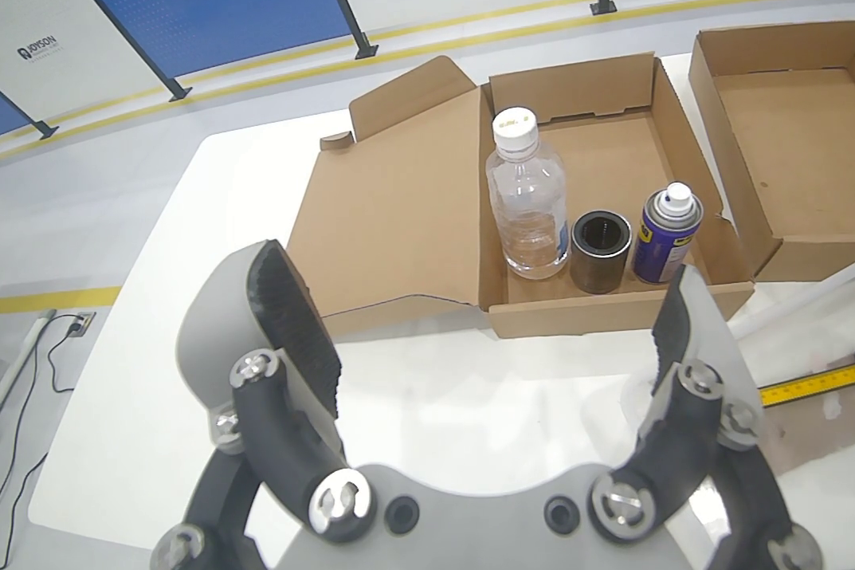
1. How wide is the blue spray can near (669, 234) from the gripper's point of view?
About 4.2 centimetres
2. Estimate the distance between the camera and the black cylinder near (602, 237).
About 33.5 centimetres
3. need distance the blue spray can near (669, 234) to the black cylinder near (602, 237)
About 5.7 centimetres
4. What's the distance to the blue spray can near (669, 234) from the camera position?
About 29.5 centimetres
